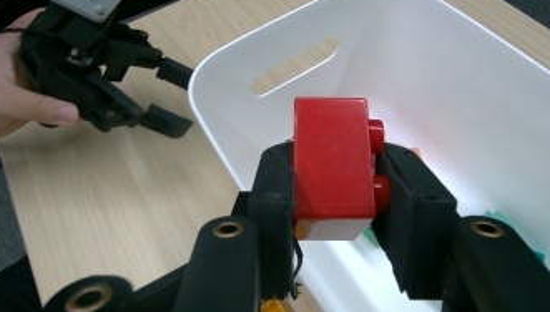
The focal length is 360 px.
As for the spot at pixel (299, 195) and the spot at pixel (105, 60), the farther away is the spot at pixel (105, 60).
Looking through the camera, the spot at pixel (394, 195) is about 84 mm away.
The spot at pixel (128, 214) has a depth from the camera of 344 mm.
